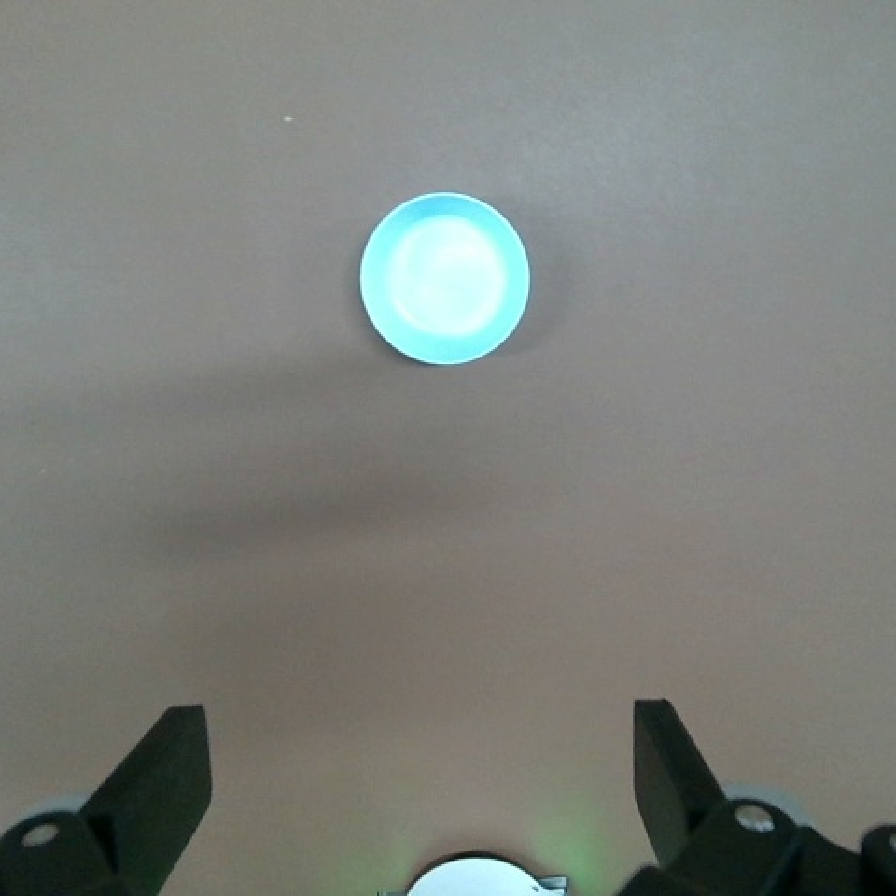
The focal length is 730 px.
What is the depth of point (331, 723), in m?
0.659
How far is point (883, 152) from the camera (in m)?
0.521
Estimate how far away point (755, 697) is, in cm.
64.8
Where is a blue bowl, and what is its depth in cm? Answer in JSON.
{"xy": [443, 279], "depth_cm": 54.4}
